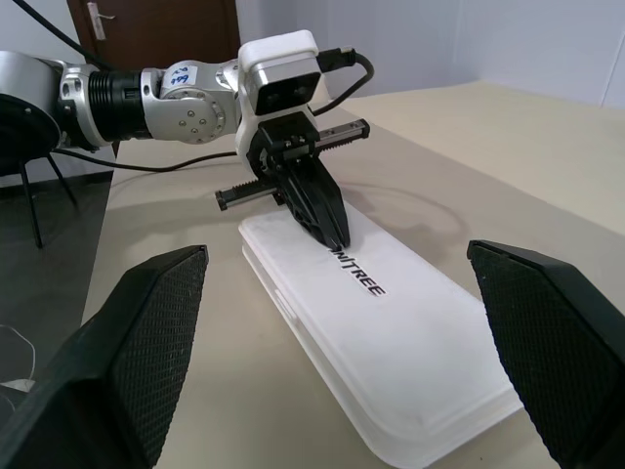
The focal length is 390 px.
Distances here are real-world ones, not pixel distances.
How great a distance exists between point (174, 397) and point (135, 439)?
15 mm

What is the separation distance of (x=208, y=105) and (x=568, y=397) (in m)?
0.31

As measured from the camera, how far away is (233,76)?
0.31 meters

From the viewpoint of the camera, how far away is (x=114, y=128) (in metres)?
0.32

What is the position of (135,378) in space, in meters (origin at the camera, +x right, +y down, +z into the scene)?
(-0.027, 0.023, 0.061)

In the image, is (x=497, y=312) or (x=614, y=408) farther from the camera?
(x=497, y=312)

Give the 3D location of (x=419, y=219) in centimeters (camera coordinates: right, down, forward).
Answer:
(10.4, -1.3, 35.4)

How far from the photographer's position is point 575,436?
0.06 metres

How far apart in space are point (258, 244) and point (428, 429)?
6.47 inches

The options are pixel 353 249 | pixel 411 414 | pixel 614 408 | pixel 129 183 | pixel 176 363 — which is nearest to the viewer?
pixel 614 408

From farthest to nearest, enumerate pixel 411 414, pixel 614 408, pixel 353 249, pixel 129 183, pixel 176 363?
1. pixel 129 183
2. pixel 353 249
3. pixel 411 414
4. pixel 176 363
5. pixel 614 408

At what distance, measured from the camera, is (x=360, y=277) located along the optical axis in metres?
0.24

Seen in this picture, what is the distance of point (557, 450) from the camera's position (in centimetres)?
6.7

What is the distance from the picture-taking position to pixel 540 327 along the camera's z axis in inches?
2.81

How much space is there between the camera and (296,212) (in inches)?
11.25

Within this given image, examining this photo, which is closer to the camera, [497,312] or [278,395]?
[497,312]

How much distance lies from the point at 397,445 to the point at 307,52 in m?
0.23

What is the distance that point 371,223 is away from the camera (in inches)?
11.55

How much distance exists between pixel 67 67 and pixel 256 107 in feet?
0.57

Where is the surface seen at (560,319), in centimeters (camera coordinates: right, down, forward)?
(4.4, 1.5, 6.6)

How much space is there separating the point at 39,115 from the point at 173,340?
0.29 metres

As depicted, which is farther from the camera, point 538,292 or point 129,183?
point 129,183

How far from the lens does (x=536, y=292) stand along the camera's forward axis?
2.87 inches
